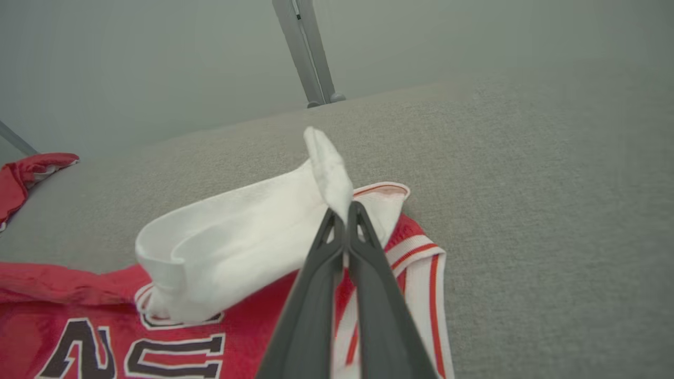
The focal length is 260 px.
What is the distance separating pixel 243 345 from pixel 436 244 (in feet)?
0.421

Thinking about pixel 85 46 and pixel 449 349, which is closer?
pixel 449 349

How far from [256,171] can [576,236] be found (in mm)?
257

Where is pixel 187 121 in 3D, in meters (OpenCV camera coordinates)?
(-0.383, -0.173, 0.667)

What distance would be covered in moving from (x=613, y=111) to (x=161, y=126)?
0.852 metres

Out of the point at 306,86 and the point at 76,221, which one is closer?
the point at 76,221

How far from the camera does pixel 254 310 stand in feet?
0.493

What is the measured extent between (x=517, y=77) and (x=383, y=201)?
23.6 cm

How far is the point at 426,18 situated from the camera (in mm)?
487

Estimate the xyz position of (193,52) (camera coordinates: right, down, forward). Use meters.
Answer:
(-0.303, -0.291, 0.544)

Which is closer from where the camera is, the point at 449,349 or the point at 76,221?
the point at 449,349

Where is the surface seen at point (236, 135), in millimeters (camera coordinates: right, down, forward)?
(-128, -68, 334)

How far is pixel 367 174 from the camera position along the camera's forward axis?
0.740ft

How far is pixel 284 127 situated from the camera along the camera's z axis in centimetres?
31.7

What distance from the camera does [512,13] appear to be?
0.470 m

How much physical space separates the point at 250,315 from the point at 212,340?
0.025 m

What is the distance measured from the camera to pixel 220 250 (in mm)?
132

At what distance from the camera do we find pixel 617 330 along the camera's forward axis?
0.118m

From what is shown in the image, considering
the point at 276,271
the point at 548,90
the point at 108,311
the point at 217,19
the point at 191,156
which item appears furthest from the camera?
the point at 217,19

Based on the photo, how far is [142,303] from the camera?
16.3cm

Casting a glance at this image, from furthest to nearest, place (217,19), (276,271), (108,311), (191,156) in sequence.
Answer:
(217,19) > (191,156) > (108,311) > (276,271)

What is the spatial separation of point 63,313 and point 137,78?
601 millimetres

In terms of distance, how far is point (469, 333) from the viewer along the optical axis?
133 mm
